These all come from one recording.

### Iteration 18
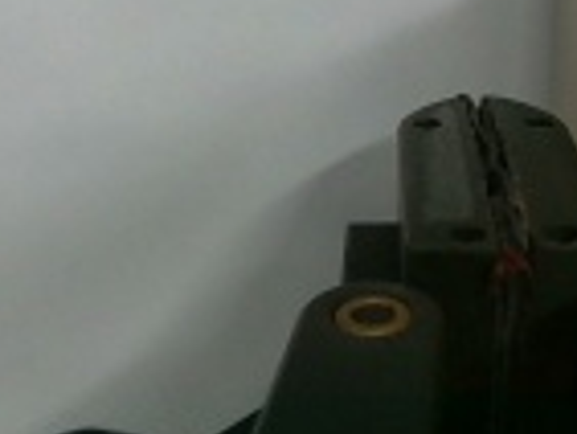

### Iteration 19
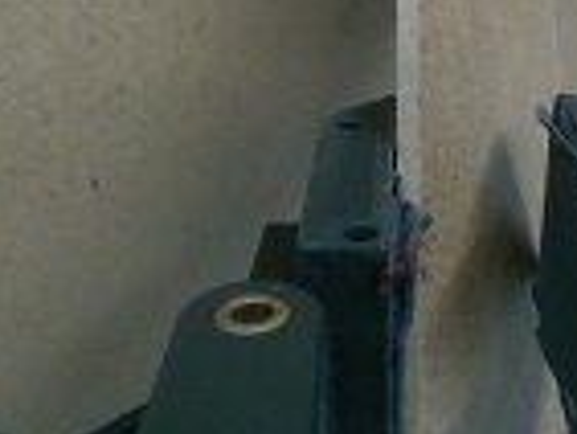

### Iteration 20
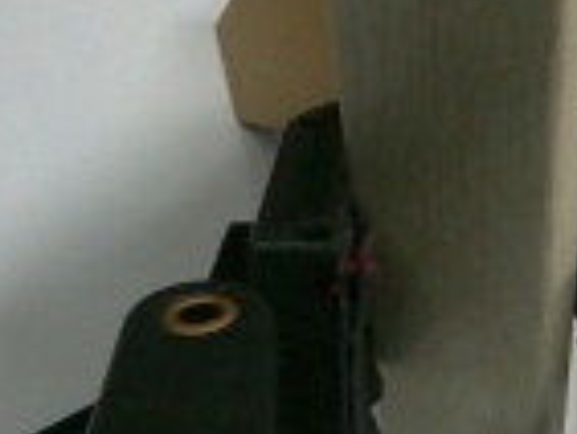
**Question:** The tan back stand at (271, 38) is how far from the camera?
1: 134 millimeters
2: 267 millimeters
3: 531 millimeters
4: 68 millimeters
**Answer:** 2

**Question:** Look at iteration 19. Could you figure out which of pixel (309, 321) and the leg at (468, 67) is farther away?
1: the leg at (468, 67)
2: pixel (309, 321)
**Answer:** 1

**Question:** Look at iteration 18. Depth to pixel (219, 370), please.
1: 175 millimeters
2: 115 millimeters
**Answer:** 2

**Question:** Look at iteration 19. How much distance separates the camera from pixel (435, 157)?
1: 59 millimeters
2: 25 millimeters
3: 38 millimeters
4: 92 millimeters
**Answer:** 4

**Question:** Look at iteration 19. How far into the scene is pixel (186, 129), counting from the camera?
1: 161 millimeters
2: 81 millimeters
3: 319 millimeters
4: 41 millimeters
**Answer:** 1

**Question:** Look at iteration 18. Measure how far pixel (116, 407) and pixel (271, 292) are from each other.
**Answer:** 23 millimeters

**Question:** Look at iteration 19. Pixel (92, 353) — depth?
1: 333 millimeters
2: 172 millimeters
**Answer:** 2

